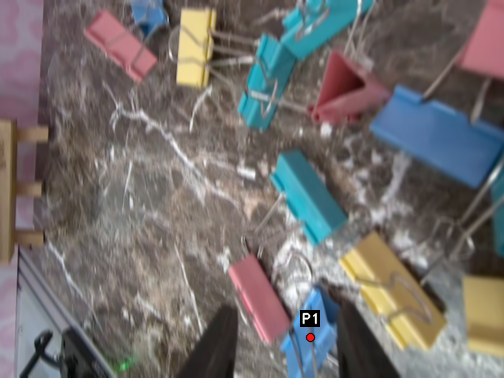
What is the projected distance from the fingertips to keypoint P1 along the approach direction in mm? 36
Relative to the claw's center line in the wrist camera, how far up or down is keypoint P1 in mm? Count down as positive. 64
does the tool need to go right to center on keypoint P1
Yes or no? Yes.
